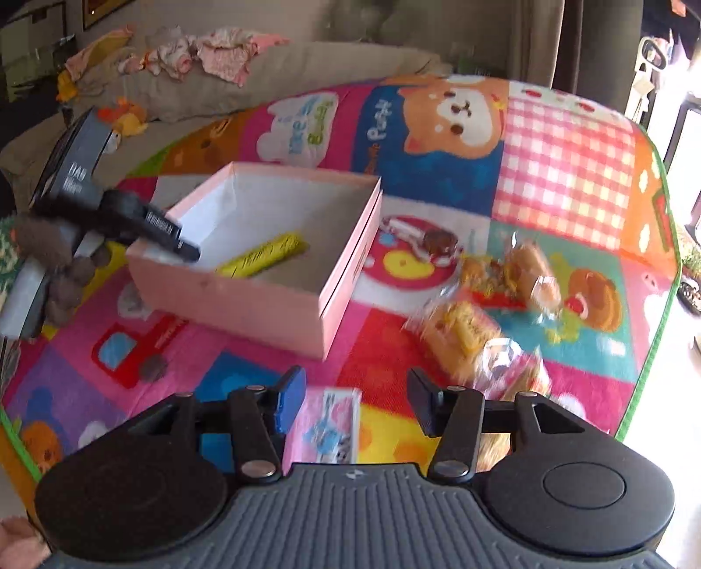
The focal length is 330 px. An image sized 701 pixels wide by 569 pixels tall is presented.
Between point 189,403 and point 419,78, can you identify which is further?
point 419,78

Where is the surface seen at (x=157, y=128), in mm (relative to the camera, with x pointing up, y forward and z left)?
(734, 1090, 857)

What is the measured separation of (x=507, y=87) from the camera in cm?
37.2

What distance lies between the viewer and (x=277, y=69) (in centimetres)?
92.0

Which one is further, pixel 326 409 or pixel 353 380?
pixel 353 380

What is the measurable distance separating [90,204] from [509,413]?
0.277m

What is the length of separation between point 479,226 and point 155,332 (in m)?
0.382

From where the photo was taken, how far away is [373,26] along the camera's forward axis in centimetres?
84.0

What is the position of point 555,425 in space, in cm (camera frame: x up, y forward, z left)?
(-3.5, 7.1, -5.4)

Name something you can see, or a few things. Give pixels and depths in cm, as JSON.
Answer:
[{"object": "pink Volcano box", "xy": [329, 427], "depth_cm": 21.0}, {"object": "lollipop", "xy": [438, 241], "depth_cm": 36.9}, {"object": "stick", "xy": [267, 254], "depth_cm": 31.5}, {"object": "colourful mat", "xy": [570, 175], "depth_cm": 33.6}]

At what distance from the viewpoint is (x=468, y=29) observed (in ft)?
2.649

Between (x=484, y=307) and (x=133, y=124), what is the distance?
1.502 metres

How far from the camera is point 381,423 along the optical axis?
0.721ft

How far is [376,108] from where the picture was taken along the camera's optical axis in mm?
400

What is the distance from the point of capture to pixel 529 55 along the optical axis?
1.708 ft

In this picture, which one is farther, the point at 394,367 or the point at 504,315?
the point at 504,315

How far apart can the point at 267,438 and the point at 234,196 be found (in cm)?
38.6

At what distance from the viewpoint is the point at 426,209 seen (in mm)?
406
